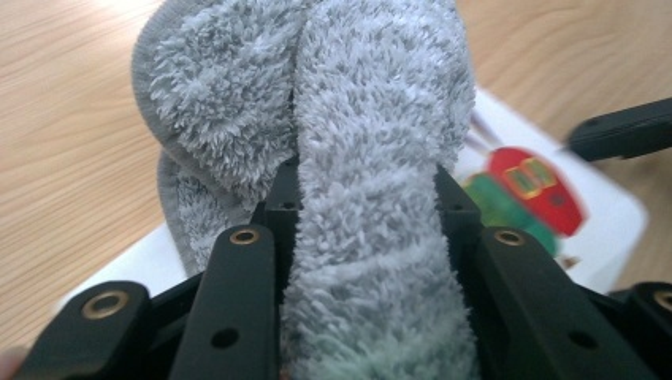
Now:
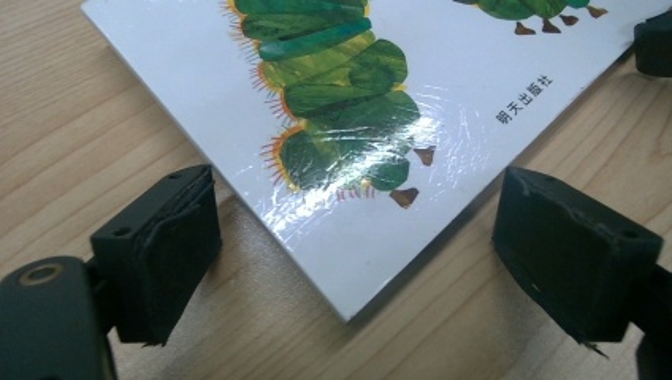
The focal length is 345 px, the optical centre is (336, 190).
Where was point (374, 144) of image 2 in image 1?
out of view
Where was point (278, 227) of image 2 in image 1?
out of view
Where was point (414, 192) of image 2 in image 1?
out of view
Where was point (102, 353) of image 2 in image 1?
on the gripper
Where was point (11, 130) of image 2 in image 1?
out of view
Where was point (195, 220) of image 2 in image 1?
on the gripper
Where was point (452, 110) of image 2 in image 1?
out of view
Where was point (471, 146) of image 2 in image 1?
out of view
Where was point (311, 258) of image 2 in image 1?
out of view
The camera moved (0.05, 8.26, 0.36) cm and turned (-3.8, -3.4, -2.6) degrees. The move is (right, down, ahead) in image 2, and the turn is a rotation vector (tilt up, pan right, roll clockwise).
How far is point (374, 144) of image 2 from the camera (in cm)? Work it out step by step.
Same point in image 1: out of view, so can't triangulate
Estimated depth ≈ 8.9 cm
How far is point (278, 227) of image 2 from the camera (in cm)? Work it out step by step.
Same point in image 1: out of view, so can't triangulate
Estimated depth ≈ 8.0 cm
